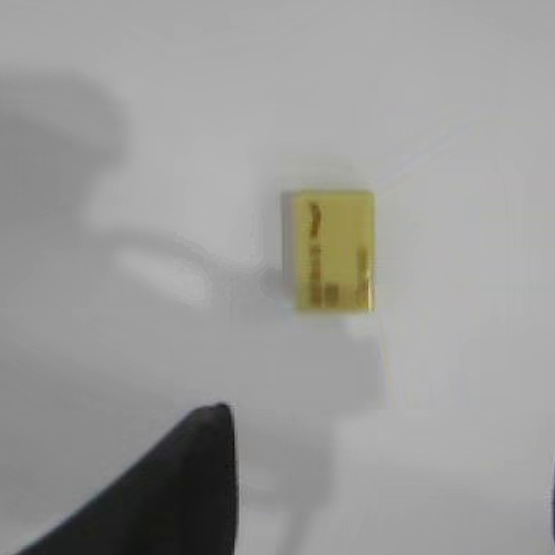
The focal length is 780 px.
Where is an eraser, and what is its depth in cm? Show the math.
Pixel: (332, 249)
Opposite edges: (328, 190), (328, 313)
Apparent size = 313 − 190 = 123 px
Actual size ≈ 3.3 cm
Distance = focal length × actual size / apparent size = 780 × 3.3 / 123 = 20.9 cm
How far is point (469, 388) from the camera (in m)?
0.224
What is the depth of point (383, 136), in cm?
21.2
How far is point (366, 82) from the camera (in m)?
0.209
